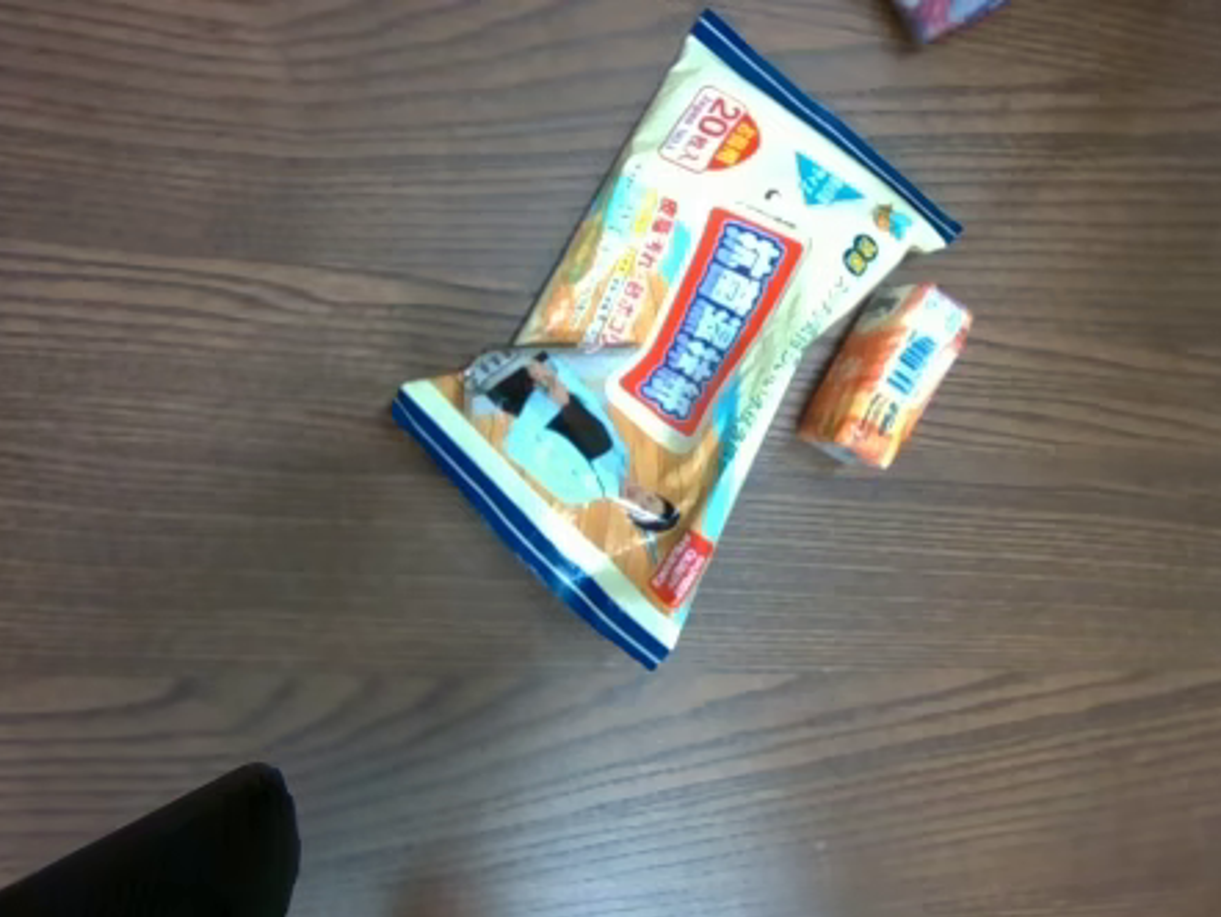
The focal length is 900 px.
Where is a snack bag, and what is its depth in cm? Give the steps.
Position in the image: (755, 219)
Edge pixels: (514, 547), (849, 129)
Span in pixels = √((849 − 514)² + (547 − 129)²) = 536 px
Real span ≈ 22.0 cm
Depth = focal length × real span ÷ span in pixels = 900 × 22.0 ÷ 536 = 36.9 cm
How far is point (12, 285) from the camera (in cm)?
32.3
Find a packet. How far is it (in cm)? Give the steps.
Position in the image: (907, 332)
Edge pixels: (835, 457), (936, 289)
Span in pixels = √((936 − 835)² + (457 − 289)²) = 196 px
Real span ≈ 8.0 cm
Depth = focal length × real span ÷ span in pixels = 900 × 8.0 ÷ 196 = 36.7 cm
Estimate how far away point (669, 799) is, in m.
0.397
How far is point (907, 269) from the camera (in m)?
0.405
